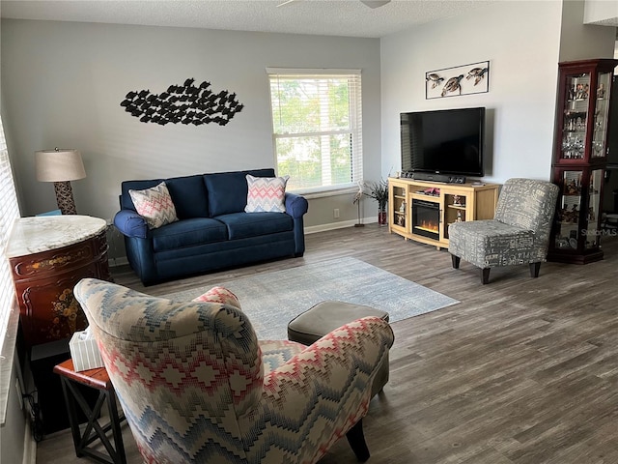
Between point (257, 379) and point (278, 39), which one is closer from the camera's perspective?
point (257, 379)

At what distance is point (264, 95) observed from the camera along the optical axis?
5547 millimetres

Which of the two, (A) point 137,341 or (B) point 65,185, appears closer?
(A) point 137,341

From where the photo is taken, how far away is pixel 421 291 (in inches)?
151

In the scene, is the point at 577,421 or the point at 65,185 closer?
the point at 577,421

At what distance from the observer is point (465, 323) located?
3.21 meters

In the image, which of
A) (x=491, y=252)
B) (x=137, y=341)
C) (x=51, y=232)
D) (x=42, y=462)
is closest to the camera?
(x=137, y=341)

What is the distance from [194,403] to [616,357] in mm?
2570

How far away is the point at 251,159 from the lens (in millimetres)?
5625

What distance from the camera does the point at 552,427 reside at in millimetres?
2109

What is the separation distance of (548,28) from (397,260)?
2543 mm

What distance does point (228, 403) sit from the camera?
1.20 m

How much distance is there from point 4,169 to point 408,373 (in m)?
2.91

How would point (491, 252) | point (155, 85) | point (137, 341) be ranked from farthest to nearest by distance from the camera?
point (155, 85), point (491, 252), point (137, 341)

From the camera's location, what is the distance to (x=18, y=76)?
4.36 m

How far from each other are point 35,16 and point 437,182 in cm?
427

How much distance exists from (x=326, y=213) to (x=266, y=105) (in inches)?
63.5

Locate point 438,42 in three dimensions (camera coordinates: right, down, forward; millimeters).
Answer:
(1490, -2177, 5301)

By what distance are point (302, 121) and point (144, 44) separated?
2.03 meters

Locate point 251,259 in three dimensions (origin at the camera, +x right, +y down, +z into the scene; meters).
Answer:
(-0.59, 0.28, 4.75)

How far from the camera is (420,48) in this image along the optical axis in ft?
18.3

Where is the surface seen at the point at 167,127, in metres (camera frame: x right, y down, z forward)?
(-1.56, -1.15, 5.09)

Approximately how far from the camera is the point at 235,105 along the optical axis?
5398mm
